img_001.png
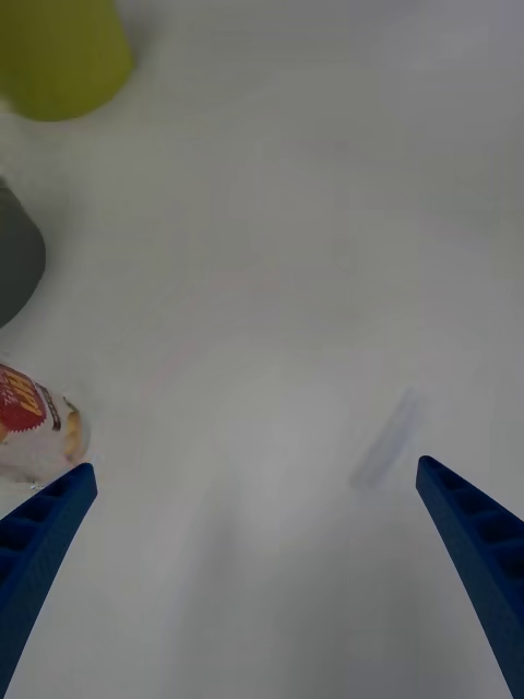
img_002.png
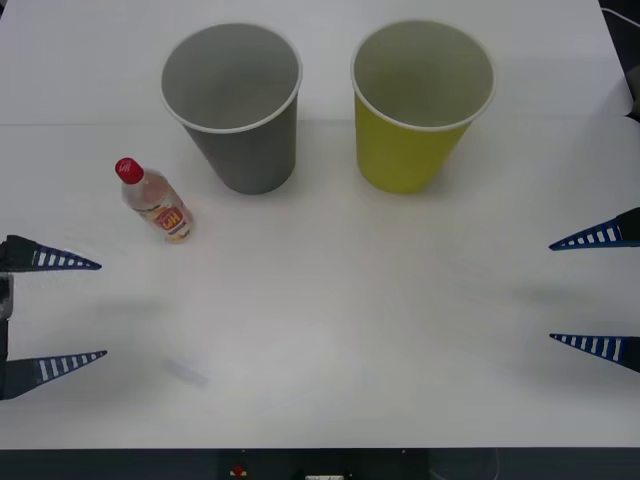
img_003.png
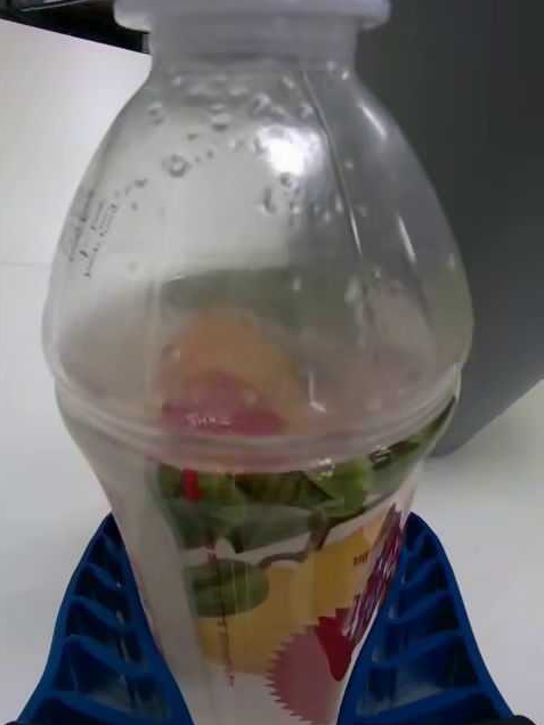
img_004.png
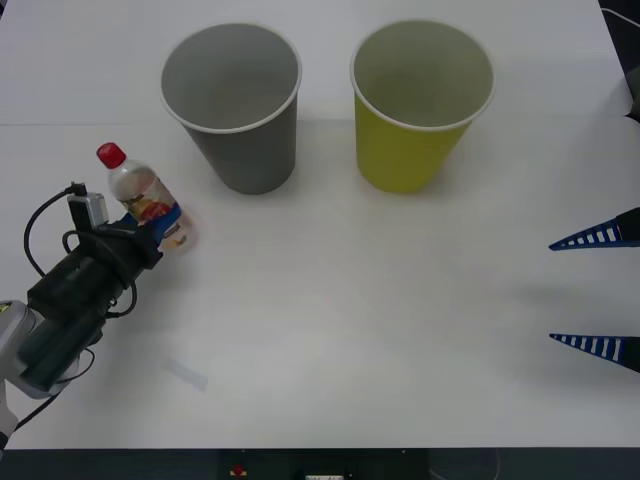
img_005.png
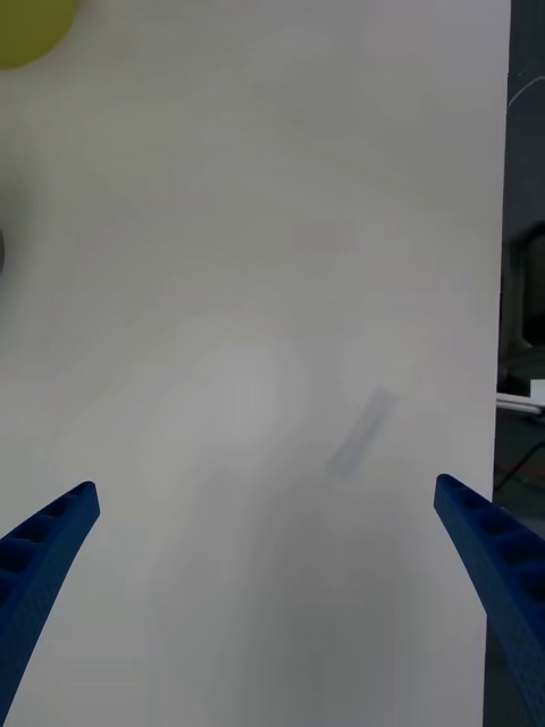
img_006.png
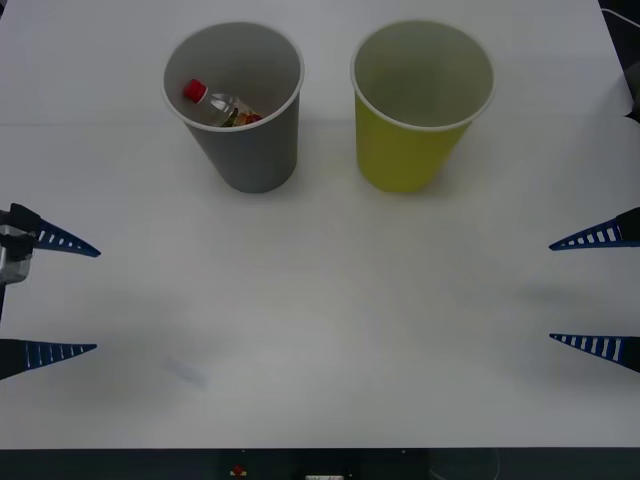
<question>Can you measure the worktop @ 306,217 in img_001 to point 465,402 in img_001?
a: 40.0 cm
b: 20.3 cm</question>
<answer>b</answer>
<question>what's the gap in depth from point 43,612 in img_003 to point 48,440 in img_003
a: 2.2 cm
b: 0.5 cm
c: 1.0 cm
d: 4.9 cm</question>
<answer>d</answer>
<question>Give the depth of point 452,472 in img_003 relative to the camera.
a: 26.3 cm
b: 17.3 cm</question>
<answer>a</answer>
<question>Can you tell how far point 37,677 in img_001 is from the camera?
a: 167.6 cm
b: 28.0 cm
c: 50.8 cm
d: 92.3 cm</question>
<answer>b</answer>
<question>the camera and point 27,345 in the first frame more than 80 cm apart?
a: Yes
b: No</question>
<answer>b</answer>
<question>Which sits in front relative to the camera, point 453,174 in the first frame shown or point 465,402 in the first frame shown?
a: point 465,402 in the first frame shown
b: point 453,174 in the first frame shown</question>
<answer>a</answer>
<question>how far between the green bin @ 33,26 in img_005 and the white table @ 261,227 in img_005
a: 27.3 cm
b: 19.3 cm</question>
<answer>a</answer>
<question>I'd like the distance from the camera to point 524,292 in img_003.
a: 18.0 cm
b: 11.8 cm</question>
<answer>a</answer>
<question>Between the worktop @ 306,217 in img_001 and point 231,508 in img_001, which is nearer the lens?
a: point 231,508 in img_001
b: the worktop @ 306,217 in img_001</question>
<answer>a</answer>
